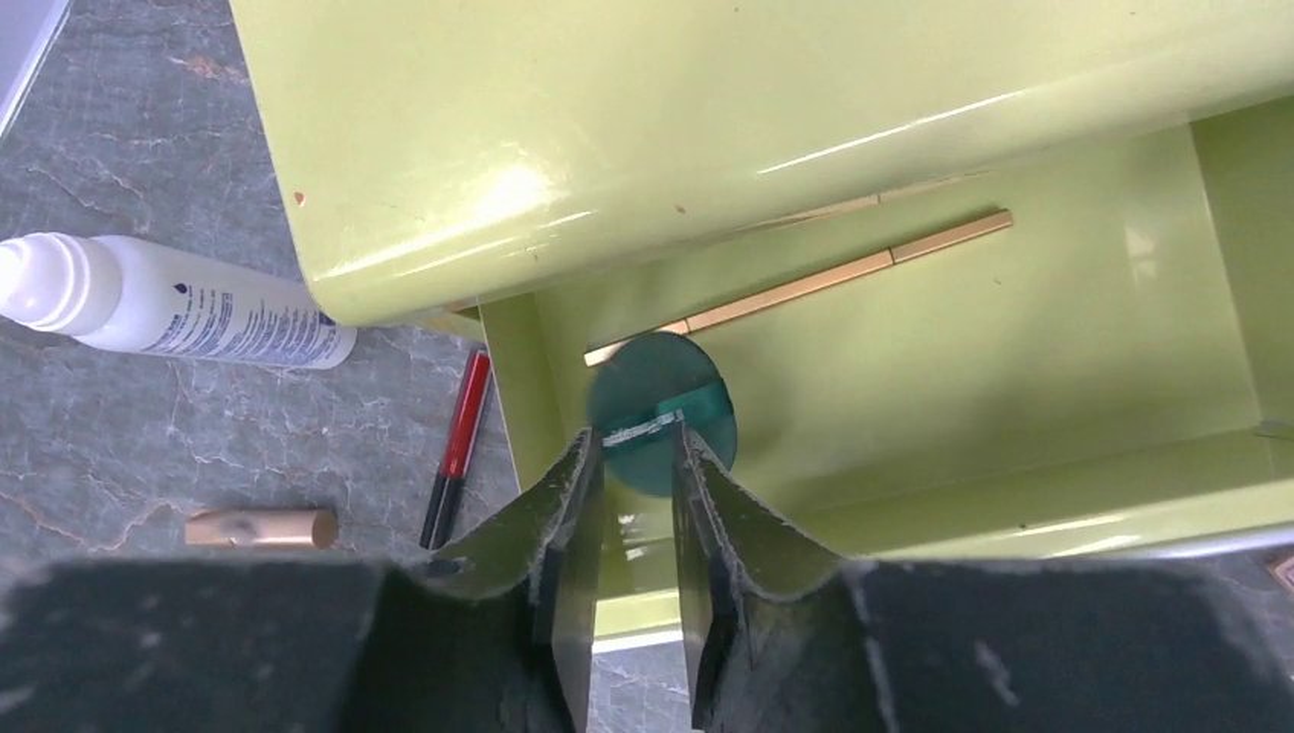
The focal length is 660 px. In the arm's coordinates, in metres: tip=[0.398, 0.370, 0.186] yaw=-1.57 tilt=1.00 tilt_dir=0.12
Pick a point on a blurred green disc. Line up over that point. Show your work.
Blurred green disc: at (664, 410)
Where the gripper would land: (669, 441)
Offset right in the picture ≈ -0.002 m
Offset up in the picture ≈ 0.010 m
Picture right, in the arm's axes = (cos(yaw), sin(yaw)) = (cos(-1.57), sin(-1.57)) = (0.001, -1.000)
Picture up, in the arm's axes = (-sin(yaw), cos(yaw)) = (1.000, 0.001)
Move = offset right · picture right + offset up · picture up = -0.002 · (0.001, -1.000) + 0.010 · (1.000, 0.001) = (0.010, 0.002) m
New position = tip + move = (0.398, 0.370) + (0.010, 0.002) = (0.408, 0.372) m
Length of the move = √(0.010² + 0.002²) = 0.010 m
Lined up already (within 0.02 m)? 0.010 < 0.02, so yes
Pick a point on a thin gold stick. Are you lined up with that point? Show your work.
Thin gold stick: at (855, 274)
Where the gripper would land: (669, 441)
Offset right in the picture ≈ 0.061 m
Offset up in the picture ≈ 0.058 m
Picture right, in the arm's axes = (cos(yaw), sin(yaw)) = (cos(-1.57), sin(-1.57)) = (0.001, -1.000)
Picture up, in the arm's axes = (-sin(yaw), cos(yaw)) = (1.000, 0.001)
Move = offset right · picture right + offset up · picture up = 0.061 · (0.001, -1.000) + 0.058 · (1.000, 0.001) = (0.058, -0.061) m
New position = tip + move = (0.398, 0.370) + (0.058, -0.061) = (0.456, 0.309) m
Length of the move = √(0.058² + (-0.061)²) = 0.084 m
Lined up (within 0.02 m)? 0.084 ≥ 0.02, so no
